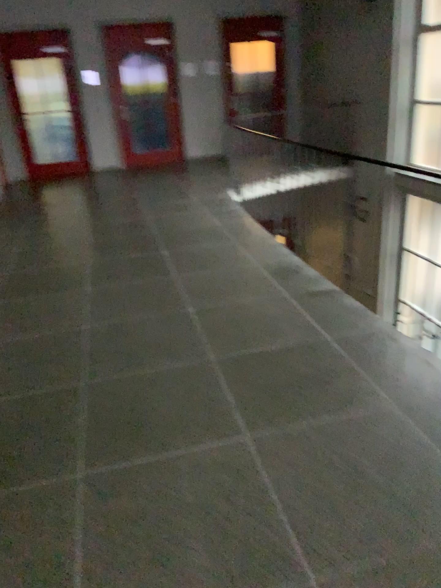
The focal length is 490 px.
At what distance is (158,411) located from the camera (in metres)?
2.27

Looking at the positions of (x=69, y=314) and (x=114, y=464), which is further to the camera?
(x=69, y=314)

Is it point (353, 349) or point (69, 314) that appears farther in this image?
point (69, 314)

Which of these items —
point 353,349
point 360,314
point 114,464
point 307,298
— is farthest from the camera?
point 307,298

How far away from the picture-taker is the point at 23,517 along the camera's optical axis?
176cm

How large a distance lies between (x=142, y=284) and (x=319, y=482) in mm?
2290

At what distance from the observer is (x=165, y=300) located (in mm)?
3445

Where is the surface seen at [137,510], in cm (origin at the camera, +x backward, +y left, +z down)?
(-174, 29, 79)

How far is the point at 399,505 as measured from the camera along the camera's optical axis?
168cm

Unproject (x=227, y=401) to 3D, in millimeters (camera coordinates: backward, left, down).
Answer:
(-2303, -37, 538)

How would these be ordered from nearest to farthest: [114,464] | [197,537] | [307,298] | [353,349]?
[197,537], [114,464], [353,349], [307,298]

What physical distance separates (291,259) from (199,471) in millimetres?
2475

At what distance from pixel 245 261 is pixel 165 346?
1.47 m

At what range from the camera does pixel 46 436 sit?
7.09ft

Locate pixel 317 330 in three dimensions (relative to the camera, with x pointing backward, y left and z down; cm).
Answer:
(-291, -58, 26)

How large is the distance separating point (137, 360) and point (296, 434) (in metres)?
1.04

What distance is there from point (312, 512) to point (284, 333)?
4.34 ft

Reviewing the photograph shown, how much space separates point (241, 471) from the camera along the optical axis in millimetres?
1884

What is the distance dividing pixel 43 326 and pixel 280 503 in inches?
82.0

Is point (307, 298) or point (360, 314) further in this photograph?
point (307, 298)

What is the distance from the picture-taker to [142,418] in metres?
2.23

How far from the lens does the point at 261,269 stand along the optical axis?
12.9 ft

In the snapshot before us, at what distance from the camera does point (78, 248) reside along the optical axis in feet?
15.5
